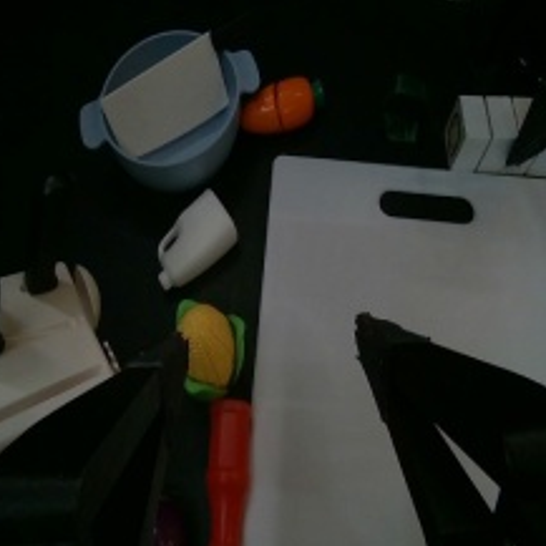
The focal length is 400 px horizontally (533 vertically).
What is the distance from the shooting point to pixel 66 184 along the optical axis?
7.34 inches

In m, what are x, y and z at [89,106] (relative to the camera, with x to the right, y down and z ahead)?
(-0.177, -0.120, 0.376)

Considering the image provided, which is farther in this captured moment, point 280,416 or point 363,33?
point 363,33

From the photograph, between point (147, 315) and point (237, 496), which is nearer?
point (237, 496)

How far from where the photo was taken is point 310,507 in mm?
276

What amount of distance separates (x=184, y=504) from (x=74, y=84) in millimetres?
361

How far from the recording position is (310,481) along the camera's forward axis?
0.926ft

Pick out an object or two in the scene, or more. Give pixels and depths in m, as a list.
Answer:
- blue bowl (184, 169): 0.335 m
- white cutting board (444, 285): 0.335 m
- yellow-and-green toy (212, 340): 0.251 m
- white milk jug (197, 240): 0.329 m

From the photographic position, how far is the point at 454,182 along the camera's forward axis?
1.220ft

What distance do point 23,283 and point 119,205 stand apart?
17.6 cm

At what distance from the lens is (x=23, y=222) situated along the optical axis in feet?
1.216

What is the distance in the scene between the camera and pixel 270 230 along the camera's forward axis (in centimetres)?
35.8

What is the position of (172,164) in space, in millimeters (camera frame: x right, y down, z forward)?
(-84, -68, 328)

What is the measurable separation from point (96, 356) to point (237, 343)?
0.095 meters

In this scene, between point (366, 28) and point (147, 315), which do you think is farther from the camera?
point (366, 28)

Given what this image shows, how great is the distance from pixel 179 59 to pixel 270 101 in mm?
91

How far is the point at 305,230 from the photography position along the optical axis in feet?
1.173

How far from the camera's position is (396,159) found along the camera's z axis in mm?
385
